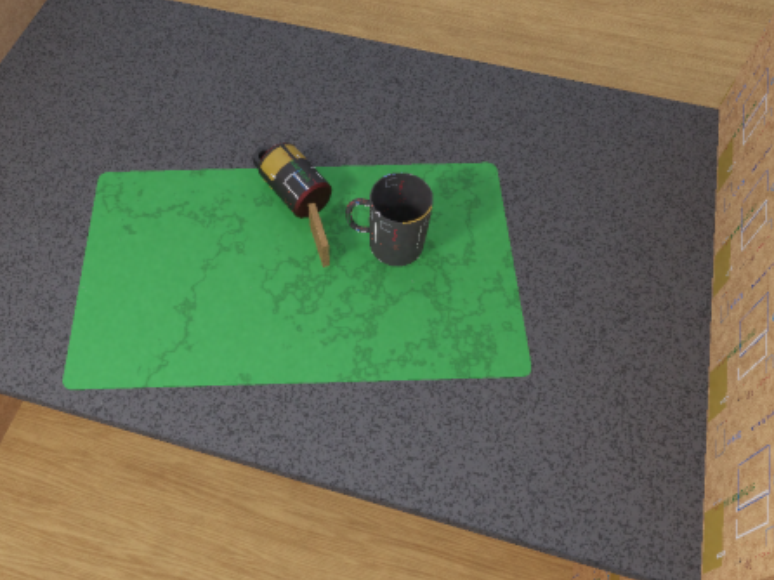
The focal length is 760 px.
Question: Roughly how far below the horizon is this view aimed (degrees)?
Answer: 60

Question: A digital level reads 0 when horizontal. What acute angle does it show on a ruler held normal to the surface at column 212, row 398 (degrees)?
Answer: 90

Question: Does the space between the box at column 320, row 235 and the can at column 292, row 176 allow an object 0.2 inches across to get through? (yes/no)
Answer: yes

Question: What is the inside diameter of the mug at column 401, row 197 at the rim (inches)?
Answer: 3.4

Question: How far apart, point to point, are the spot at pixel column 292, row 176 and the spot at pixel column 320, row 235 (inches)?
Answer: 4.4

